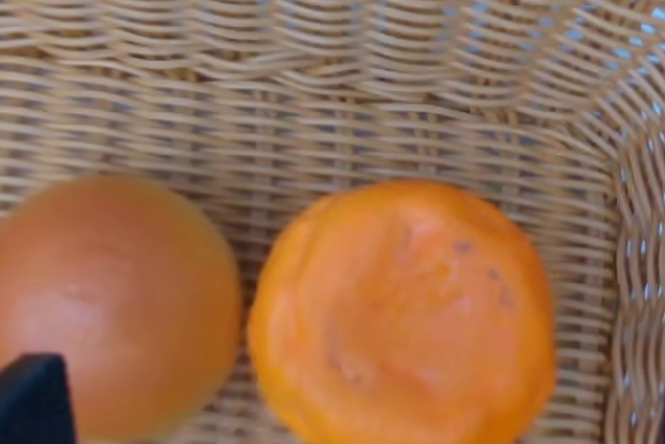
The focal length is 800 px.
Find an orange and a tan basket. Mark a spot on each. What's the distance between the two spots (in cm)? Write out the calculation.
Orange: pixel (402, 324), depth ≈ 18.9 cm
Tan basket: pixel (317, 16), depth ≈ 22.9 cm
Offset in the image plane ≈ 8.3 cm
Depth offset = 22.9 - 18.9 = 4.0 cm
Total distance = √(offset in the image plane² + depth offset²) = √(8.3² + 4.0²) = 9.2 cm
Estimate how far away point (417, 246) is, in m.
0.194
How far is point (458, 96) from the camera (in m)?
0.254
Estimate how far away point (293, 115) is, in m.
0.259
